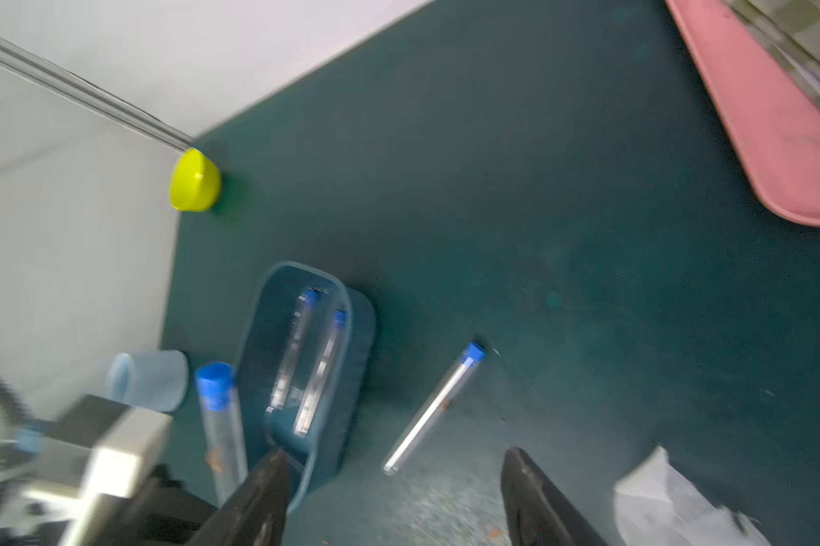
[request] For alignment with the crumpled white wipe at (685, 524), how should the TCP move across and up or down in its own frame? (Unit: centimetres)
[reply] right by 19.7 centimetres, down by 14.3 centimetres
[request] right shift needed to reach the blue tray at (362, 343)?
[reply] no
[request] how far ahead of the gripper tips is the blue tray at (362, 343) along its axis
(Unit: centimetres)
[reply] 23.3 centimetres
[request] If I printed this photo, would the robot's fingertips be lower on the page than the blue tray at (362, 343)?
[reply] yes
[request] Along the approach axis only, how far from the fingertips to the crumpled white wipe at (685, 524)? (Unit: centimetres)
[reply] 6.7 centimetres
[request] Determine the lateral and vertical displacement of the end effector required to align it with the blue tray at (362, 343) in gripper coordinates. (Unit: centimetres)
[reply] left by 3.0 centimetres, down by 12.6 centimetres
